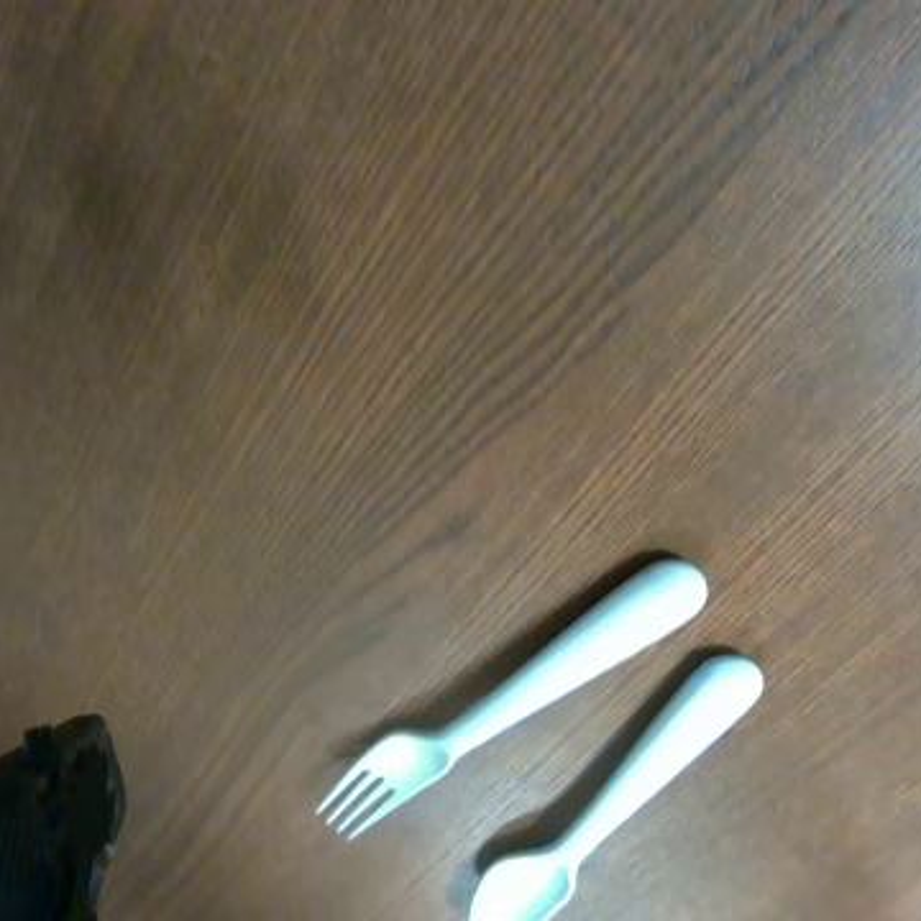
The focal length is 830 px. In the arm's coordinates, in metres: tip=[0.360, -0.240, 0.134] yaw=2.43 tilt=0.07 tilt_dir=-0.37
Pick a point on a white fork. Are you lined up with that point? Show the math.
White fork: pixel (656, 602)
Spot straight below the gripper: (555, 359)
Gap right in the picture ≈ 0.032 m
Gap up in the picture ≈ -0.073 m
Picture right, in the arm's axes = (cos(yaw), sin(yaw)) = (cos(2.43), sin(2.43)) = (-0.757, 0.653)
Picture up, in the arm's axes = (-sin(yaw), cos(yaw)) = (-0.653, -0.757)
Move = gap right × picture right + gap up × picture up = 0.032 × (-0.757, 0.653) + (-0.073) × (-0.653, -0.757) = (0.023, 0.076) m
New position = tip + move = (0.360, -0.240) + (0.023, 0.076) = (0.383, -0.164) m
Distance to move = √(0.023² + 0.076²) = 0.079 m
Lined up (within 0.02 m)? 0.079 ≥ 0.02, so no
